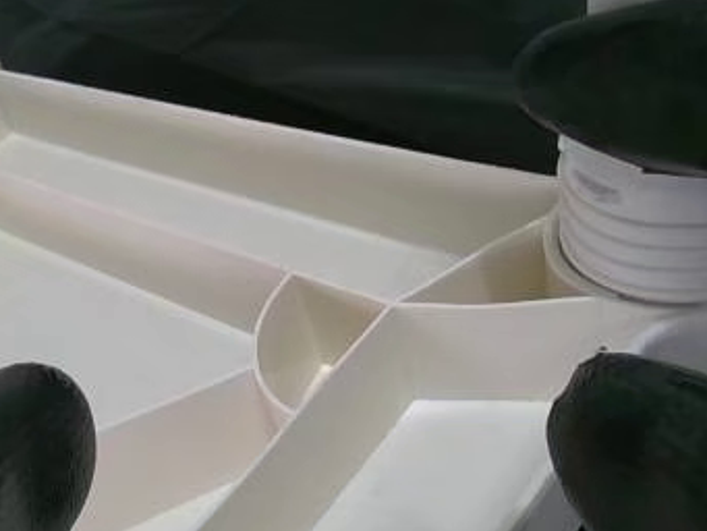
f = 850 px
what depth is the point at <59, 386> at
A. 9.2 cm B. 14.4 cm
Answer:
A.
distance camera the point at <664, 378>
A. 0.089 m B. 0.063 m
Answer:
A.
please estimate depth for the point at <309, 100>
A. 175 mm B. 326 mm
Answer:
B.
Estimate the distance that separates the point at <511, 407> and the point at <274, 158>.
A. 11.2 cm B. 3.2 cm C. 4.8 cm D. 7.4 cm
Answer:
A.
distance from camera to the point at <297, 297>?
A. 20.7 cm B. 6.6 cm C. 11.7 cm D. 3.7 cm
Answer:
A.
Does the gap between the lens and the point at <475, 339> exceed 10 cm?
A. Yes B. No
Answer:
A.
